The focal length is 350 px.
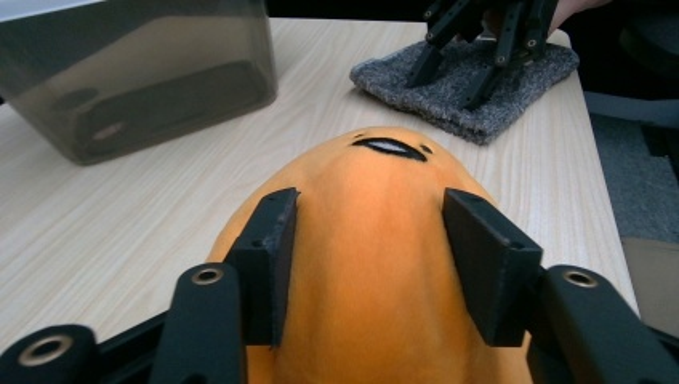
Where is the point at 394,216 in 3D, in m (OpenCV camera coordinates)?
(0.015, 0.007, 0.093)

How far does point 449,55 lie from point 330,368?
338mm

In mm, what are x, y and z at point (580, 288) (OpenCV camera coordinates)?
(44, 18, 63)

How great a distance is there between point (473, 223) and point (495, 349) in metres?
0.032

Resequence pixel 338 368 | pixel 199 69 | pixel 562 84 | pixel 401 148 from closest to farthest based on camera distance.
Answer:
pixel 338 368, pixel 401 148, pixel 199 69, pixel 562 84

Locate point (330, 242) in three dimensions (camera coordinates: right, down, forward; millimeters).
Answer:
(-2, 13, 89)

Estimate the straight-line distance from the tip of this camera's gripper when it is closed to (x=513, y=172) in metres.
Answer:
0.179

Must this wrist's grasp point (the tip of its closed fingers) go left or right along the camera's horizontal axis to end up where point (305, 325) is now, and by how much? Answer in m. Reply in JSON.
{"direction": "left", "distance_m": 0.018}

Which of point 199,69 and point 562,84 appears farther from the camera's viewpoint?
point 562,84

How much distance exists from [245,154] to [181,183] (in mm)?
55

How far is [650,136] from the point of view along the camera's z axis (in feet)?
3.886

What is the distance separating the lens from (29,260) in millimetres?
233

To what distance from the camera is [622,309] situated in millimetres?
58

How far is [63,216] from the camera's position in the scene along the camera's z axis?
0.259 meters

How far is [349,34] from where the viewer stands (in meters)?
0.442

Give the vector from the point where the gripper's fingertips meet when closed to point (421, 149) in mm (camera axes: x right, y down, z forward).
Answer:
(23, -24, 22)

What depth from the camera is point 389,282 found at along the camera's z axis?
0.083m

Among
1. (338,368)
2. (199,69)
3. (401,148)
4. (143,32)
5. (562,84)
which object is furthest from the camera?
(562,84)

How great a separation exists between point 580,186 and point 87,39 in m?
0.349

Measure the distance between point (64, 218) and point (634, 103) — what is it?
155.0 centimetres

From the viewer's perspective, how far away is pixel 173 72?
0.277m

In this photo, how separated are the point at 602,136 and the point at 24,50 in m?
1.499

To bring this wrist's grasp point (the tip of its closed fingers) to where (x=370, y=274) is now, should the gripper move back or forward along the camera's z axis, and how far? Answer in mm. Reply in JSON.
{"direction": "back", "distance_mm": 30}

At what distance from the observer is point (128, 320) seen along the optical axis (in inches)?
7.72

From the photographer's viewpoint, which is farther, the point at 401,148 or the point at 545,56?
the point at 545,56

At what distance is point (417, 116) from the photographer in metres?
0.306

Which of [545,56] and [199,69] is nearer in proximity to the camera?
[199,69]
